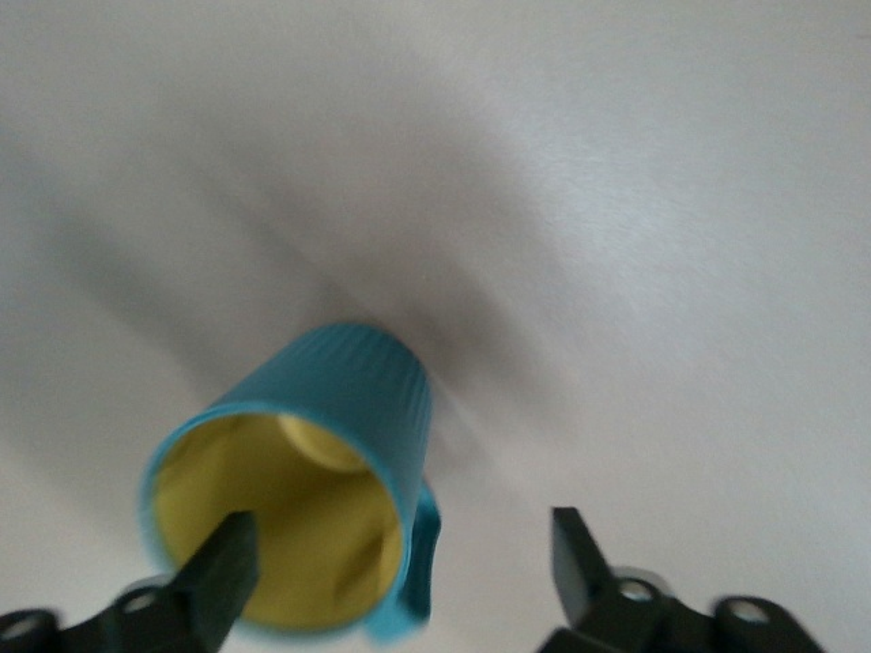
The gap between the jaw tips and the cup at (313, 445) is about 9 centimeters.
